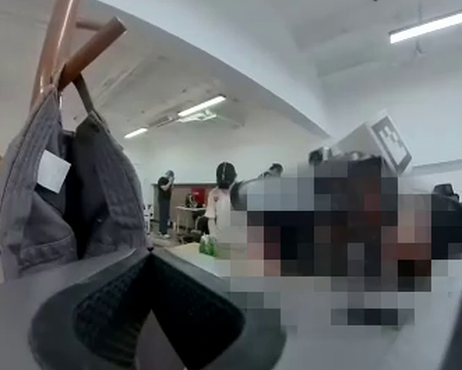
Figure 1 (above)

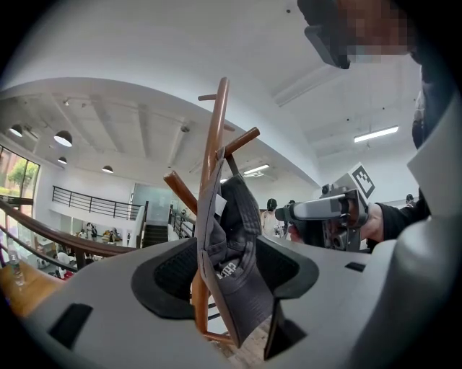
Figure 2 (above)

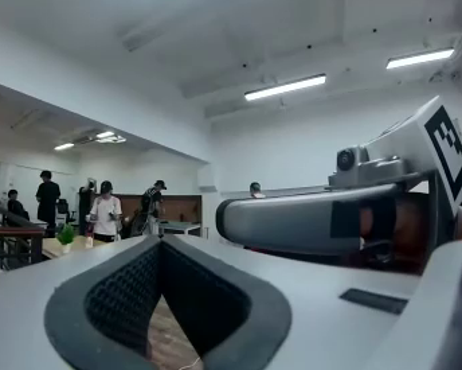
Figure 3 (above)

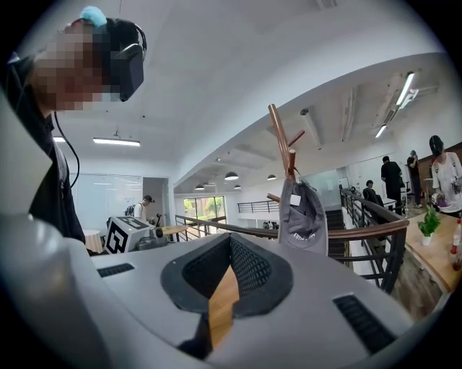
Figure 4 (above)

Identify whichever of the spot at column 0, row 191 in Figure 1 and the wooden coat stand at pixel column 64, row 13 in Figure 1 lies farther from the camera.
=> the wooden coat stand at pixel column 64, row 13 in Figure 1
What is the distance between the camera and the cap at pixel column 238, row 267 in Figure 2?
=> Close to 17.6 cm.
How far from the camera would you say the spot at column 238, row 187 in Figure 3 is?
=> Close to 456.7 cm.
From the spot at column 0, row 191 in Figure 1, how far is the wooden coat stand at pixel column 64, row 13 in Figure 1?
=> Roughly 21.5 cm in a straight line.
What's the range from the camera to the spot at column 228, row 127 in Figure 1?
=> Maybe 527.6 cm.
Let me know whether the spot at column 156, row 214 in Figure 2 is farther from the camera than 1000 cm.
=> no
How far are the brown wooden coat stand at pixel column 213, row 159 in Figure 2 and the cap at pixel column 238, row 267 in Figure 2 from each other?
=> I'd say 21.1 cm.
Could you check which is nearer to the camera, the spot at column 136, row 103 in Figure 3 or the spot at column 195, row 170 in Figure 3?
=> The spot at column 136, row 103 in Figure 3 is nearer.
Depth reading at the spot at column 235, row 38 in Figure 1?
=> Its depth is about 151.6 cm.
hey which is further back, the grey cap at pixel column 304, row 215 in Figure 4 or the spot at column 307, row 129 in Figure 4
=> Farther: the spot at column 307, row 129 in Figure 4
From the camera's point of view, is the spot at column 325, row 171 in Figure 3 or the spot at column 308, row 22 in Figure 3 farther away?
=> The more distant is the spot at column 325, row 171 in Figure 3.
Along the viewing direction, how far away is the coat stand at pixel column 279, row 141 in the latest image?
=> Roughly 37.4 cm from the viewpoint.
